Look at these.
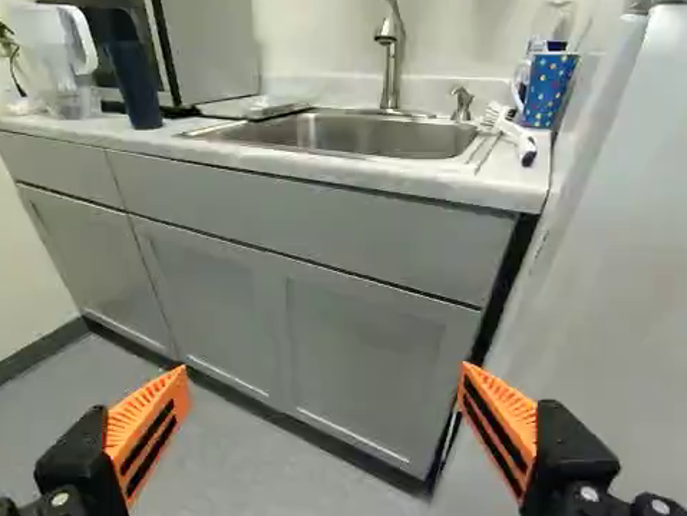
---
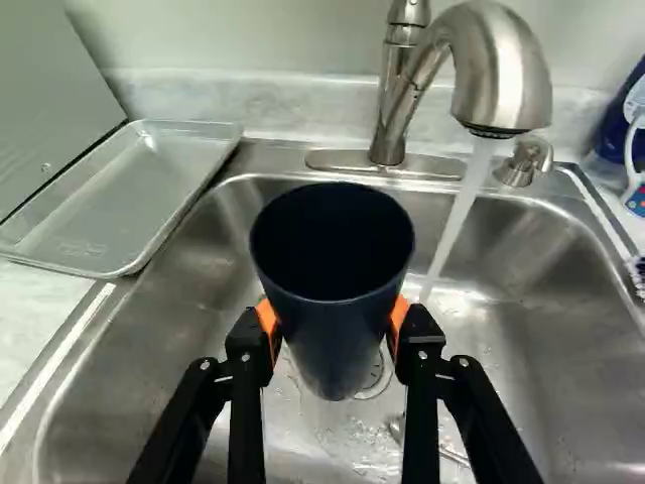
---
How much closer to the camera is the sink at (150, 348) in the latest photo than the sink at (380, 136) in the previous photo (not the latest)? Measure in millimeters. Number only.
676
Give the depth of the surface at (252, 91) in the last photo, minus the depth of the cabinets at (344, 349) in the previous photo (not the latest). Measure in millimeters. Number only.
-338
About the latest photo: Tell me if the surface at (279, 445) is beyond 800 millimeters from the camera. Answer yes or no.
No
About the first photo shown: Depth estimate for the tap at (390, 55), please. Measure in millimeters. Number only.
961
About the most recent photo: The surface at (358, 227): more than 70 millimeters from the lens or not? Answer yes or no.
Yes
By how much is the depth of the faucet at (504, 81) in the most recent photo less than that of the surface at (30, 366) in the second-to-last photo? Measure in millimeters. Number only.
1063
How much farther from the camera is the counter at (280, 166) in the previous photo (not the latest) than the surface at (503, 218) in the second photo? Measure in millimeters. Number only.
259
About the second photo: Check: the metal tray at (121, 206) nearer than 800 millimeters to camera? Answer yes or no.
Yes
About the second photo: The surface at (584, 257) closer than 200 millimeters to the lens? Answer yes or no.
No
